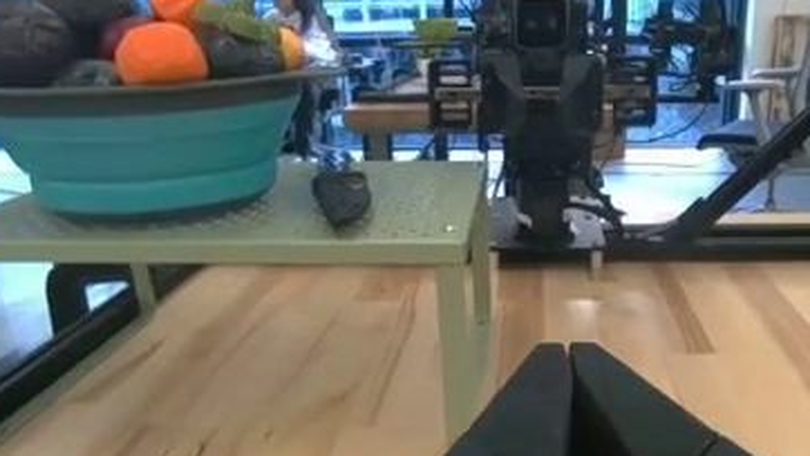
Query: Using the camera on my hand, how far up or down is the platform at (253, 416) from where I point? Tell me briefly.
Result: Looks like 21 cm down.
Query: What lateral offset separates the bowl at (130, 153) from the gripper's fingertips? Tell me briefly.
Result: 21 cm to the left to line up with the bowl at (130, 153).
Query: The platform at (253, 416) left of the gripper? True or false?
Result: True.
